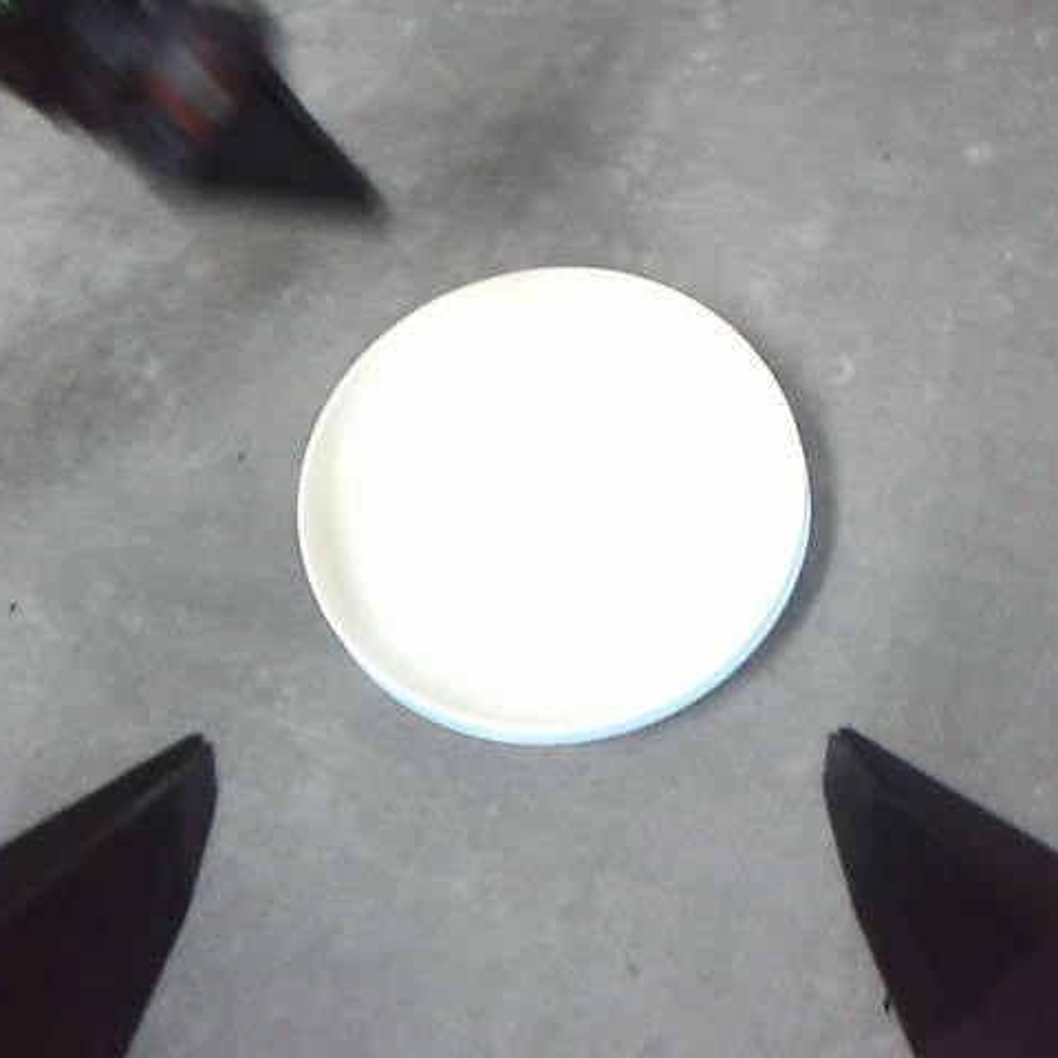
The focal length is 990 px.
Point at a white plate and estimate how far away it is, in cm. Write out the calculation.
Pixel: (554, 501)
Edge pixels: (298, 505), (807, 505)
Size in the image = 807 - 298 = 509 px
Actual size ≈ 20.8 cm
Depth = focal length · actual size / size in the image = 990 · 20.8 / 509 = 40.5 cm
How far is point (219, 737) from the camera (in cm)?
40.5
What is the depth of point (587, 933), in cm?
34.4
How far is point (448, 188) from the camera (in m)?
0.527
